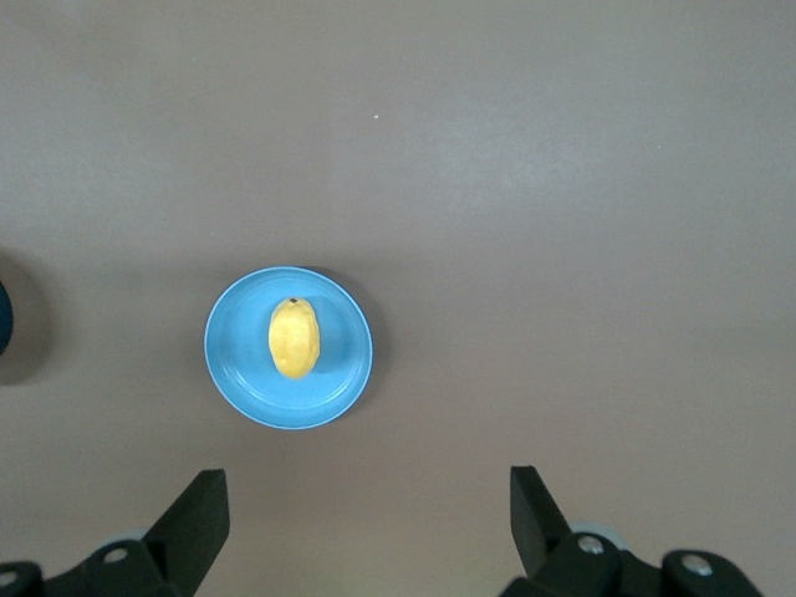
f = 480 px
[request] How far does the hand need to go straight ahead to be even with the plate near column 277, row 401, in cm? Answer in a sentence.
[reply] The plate near column 277, row 401 lies ahead of the gripper tips, along the gripper axis, by 41.3 cm.
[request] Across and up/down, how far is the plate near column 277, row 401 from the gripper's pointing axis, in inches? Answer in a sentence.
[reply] In the end effector's frame, pointing the fingers straight at the plate near column 277, row 401 calls for a shift of 5.3 in to the left and 4.4 in down.
